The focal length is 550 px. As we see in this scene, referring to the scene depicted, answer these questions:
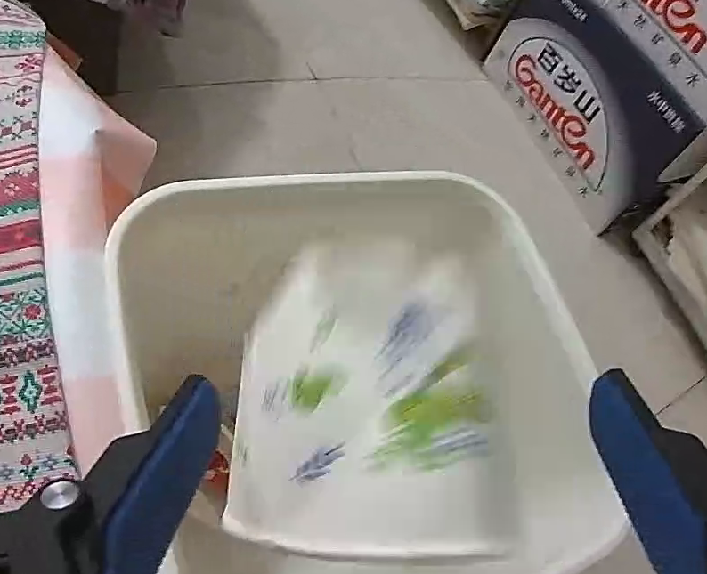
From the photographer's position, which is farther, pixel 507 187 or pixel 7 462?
pixel 507 187

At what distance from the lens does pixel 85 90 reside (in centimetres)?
27.1

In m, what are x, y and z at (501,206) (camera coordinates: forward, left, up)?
(0.308, -0.086, 0.046)

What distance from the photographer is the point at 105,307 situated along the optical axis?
8.18 inches

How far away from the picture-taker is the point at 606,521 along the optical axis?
22.5 cm

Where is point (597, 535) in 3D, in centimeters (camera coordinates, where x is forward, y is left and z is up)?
(22.1, -11.1, -12.0)

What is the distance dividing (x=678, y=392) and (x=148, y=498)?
29.58 inches

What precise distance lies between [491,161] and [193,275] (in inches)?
22.79

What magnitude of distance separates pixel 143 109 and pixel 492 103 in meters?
0.536

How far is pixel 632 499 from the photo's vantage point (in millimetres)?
84

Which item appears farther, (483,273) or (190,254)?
(483,273)

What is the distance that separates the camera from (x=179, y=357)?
34.2cm

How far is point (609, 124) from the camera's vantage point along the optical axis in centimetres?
67.7

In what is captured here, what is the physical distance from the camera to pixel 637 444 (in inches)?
3.35

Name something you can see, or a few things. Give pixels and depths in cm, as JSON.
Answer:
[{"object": "white bin", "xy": [328, 192], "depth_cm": 28.1}]

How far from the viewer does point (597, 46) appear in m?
0.656

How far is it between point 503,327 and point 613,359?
16.08 inches

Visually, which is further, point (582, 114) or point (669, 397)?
point (582, 114)
